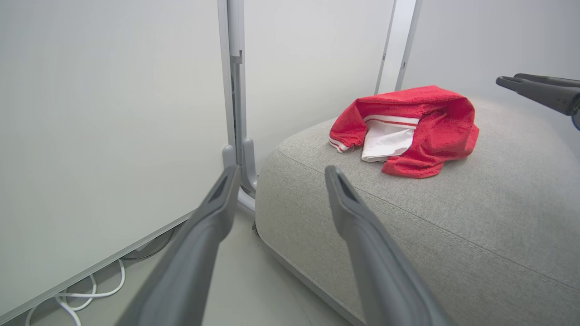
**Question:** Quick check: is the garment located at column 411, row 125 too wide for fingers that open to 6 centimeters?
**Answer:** yes

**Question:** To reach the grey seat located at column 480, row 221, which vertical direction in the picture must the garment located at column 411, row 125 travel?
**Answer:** down

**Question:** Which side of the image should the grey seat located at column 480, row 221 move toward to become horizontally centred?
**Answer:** left

